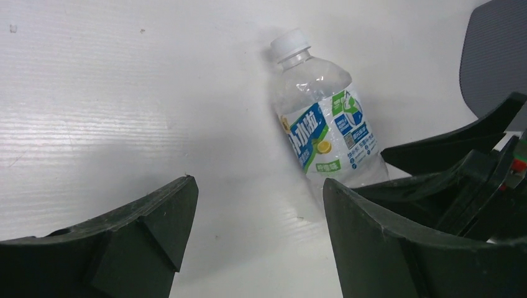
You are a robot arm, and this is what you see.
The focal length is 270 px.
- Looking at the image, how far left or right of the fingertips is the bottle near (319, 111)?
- Something like 4.6 cm right.
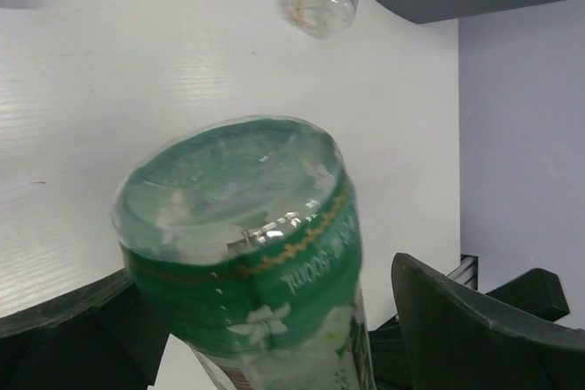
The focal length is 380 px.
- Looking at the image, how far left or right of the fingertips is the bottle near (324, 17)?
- Something like 3.0 cm right.
